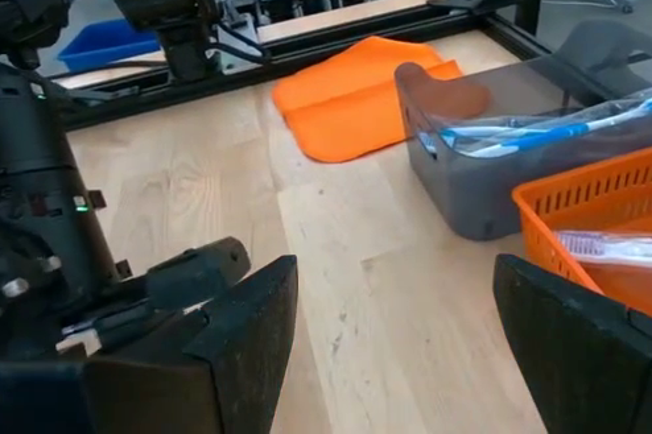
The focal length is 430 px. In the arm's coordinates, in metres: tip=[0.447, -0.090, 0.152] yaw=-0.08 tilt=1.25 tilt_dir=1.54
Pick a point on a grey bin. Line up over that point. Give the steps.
Grey bin: pixel (496, 190)
Where the gripper would land: below the image
Gap right in the image ≈ 0.065 m
Gap up in the image ≈ 0.136 m
Image right, in the arm's axes = (cos(yaw), sin(yaw)) = (cos(-0.08), sin(-0.08)) = (0.997, -0.080)
Image up, in the arm's axes = (-sin(yaw), cos(yaw)) = (0.080, 0.997)
Move = gap right × image right + gap up × image up = 0.065 × (0.997, -0.080) + 0.136 × (0.080, 0.997) = (0.076, 0.130) m
Target = tip + move = (0.447, -0.090) + (0.076, 0.130) = (0.523, 0.040) m
Length of the move = √(0.076² + 0.130²) = 0.151 m
Lined up before moving (within 0.02 m)? 0.151 ≥ 0.02, so no
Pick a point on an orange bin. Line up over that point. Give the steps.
Orange bin: pixel (642, 293)
Where the gripper would land: below the image
Gap right in the image ≈ 0.141 m
Gap up in the image ≈ 0.086 m
Image right, in the arm's axes = (cos(yaw), sin(yaw)) = (cos(-0.08), sin(-0.08)) = (0.997, -0.080)
Image up, in the arm's axes = (-sin(yaw), cos(yaw)) = (0.080, 0.997)
Move = gap right × image right + gap up × image up = 0.141 × (0.997, -0.080) + 0.086 × (0.080, 0.997) = (0.147, 0.074) m
Target = tip + move = (0.447, -0.090) + (0.147, 0.074) = (0.594, -0.016) m
Length of the move = √(0.147² + 0.074²) = 0.165 m
Lined up before moving (within 0.02 m)? 0.165 ≥ 0.02, so no
